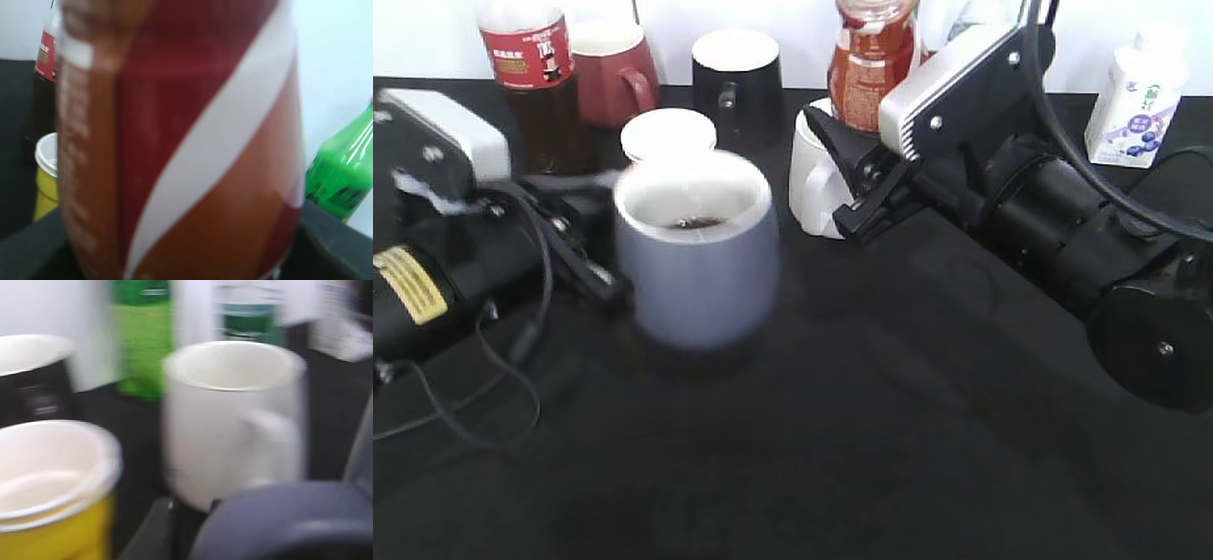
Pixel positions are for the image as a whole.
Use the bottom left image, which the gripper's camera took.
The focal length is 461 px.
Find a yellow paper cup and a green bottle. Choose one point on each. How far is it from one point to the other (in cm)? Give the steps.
Yellow paper cup: pixel (33, 518), depth ~ 17.3 cm
Green bottle: pixel (137, 291), depth ~ 39.5 cm
Gap in the image plane ~ 14.2 cm
Depth gap = 39.5 - 17.3 = 22.2 cm
Straight-line distance = sqrt(gap in the image plane**2 + depth gap**2) = sqrt(14.2**2 + 22.2**2) = 26.4 cm
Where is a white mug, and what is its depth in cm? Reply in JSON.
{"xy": [236, 419], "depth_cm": 25.7}
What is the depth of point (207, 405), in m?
0.259
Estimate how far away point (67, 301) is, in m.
0.437
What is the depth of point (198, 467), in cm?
27.8
